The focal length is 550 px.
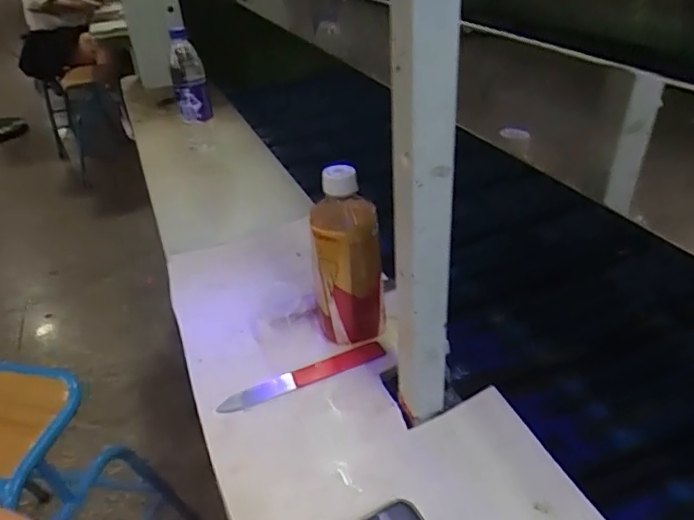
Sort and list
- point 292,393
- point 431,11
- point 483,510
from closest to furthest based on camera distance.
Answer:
point 431,11, point 483,510, point 292,393

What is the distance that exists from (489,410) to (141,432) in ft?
3.839

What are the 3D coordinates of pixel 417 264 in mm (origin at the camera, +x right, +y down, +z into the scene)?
(52, 3, 403)

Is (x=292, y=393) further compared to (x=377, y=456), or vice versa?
(x=292, y=393)

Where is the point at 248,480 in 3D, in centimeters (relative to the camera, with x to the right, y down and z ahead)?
(-8.2, 18.4, 45.9)

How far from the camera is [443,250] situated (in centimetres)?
39.8

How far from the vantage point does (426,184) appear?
0.364 meters

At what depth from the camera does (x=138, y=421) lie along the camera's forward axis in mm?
1453

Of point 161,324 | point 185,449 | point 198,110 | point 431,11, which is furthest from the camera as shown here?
point 161,324

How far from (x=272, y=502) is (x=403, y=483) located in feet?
0.349

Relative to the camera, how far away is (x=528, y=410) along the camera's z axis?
1.874 feet

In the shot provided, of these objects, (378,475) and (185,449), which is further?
(185,449)

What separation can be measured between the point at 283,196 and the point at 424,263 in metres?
0.490

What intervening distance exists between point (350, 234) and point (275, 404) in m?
0.175

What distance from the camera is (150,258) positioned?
201.1cm

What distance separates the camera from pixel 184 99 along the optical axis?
1035 mm

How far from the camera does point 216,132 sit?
1115mm

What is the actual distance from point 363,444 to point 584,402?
0.864 ft

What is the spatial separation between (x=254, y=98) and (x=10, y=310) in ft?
4.040

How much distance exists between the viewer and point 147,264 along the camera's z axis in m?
1.988

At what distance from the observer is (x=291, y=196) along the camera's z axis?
856 millimetres

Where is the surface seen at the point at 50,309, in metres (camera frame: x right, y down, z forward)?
(-1.049, 0.174, 1.947)

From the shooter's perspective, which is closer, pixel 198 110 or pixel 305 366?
pixel 305 366
